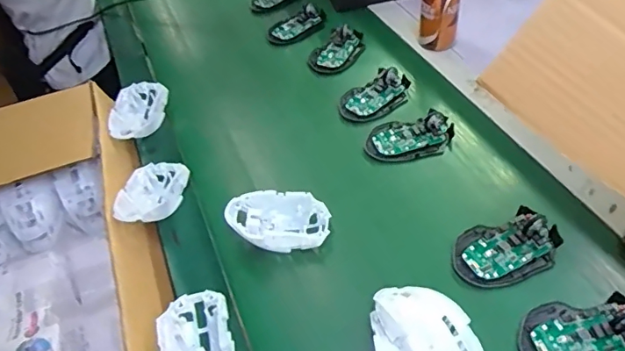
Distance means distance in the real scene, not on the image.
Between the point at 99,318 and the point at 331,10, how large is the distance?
665 mm

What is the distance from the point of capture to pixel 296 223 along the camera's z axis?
568 millimetres

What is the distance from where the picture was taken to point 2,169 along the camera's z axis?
0.807 metres

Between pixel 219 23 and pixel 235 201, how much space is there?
49.4 centimetres

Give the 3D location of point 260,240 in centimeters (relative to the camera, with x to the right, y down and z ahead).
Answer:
(-5.6, 7.1, 53.5)

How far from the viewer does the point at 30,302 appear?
0.585m

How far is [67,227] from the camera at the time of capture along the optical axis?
0.652 metres

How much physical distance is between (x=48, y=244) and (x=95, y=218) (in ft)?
0.211

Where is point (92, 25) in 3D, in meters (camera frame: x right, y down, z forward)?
(-0.469, -0.321, 1.056)

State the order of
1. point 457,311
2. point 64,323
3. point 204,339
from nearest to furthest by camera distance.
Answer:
point 457,311
point 204,339
point 64,323

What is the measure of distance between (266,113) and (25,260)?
0.375m

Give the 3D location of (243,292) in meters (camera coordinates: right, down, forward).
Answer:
(-0.078, 0.133, 0.561)

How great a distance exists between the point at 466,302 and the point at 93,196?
476 millimetres

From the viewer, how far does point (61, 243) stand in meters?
0.645

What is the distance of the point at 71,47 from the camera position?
107.7cm

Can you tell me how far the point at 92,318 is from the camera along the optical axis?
557 millimetres

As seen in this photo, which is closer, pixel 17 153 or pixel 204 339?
pixel 204 339

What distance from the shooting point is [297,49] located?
0.826 m

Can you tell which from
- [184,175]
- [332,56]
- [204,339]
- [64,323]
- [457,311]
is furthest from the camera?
[332,56]

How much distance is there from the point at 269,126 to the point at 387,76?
186mm

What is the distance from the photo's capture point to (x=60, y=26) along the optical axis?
1.023 metres

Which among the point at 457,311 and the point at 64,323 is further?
the point at 64,323
